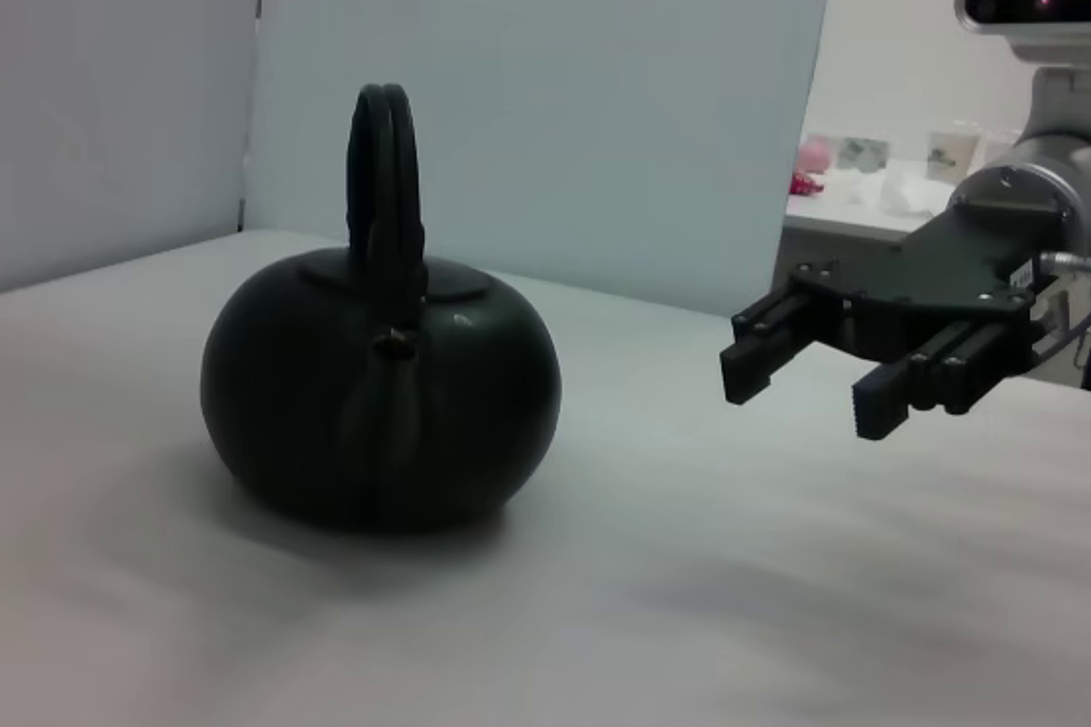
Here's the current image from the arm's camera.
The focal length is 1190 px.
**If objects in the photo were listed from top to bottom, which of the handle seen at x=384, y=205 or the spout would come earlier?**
the handle

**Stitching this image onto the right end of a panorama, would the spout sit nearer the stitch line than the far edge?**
yes

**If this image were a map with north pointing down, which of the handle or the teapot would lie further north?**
the teapot

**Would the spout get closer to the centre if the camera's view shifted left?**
yes

